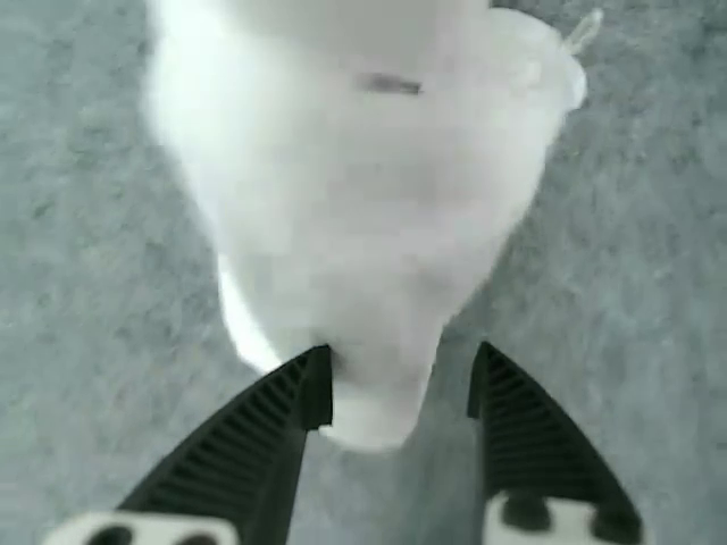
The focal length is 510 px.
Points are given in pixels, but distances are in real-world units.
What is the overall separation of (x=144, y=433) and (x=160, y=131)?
0.128 m

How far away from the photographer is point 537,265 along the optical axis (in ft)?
0.682

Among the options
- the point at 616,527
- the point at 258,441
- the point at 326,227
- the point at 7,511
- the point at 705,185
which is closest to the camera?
the point at 616,527

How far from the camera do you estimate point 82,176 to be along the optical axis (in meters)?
0.214

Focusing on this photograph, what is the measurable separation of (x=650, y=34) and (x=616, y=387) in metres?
0.140

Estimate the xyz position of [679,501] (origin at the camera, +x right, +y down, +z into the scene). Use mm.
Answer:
(133, 95, 214)

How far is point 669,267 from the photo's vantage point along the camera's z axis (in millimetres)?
206

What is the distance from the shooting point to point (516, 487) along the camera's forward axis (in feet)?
0.266

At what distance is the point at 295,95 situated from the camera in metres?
0.161

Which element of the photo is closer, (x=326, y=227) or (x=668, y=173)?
(x=326, y=227)

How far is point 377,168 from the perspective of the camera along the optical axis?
0.161 metres

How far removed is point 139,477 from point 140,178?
12.8cm

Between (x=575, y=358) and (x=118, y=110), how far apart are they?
213 millimetres

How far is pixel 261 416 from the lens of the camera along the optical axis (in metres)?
0.103

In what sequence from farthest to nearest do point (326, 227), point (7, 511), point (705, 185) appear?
point (7, 511) > point (705, 185) > point (326, 227)

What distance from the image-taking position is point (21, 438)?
22.3 cm

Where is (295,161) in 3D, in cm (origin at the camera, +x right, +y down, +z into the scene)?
(-2.0, -3.5, 15.9)

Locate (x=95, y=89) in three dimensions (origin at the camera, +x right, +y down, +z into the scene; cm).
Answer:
(-10.9, -7.6, 21.1)

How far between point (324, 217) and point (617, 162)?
0.408 ft

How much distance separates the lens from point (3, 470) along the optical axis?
0.225 m

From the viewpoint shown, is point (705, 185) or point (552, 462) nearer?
point (552, 462)

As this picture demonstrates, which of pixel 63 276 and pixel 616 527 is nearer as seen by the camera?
pixel 616 527

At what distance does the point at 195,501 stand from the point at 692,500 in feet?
0.717
